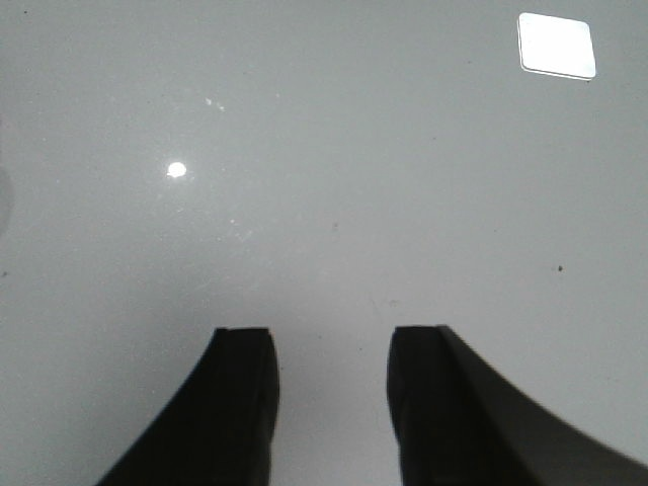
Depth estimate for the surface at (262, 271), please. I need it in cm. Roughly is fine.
~31 cm
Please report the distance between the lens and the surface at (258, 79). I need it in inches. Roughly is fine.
~15 in
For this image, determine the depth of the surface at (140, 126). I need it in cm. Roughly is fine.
~35 cm
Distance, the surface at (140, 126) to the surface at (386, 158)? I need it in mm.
~174 mm
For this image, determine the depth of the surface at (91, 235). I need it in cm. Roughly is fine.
~31 cm
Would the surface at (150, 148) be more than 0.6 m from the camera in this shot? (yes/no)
no
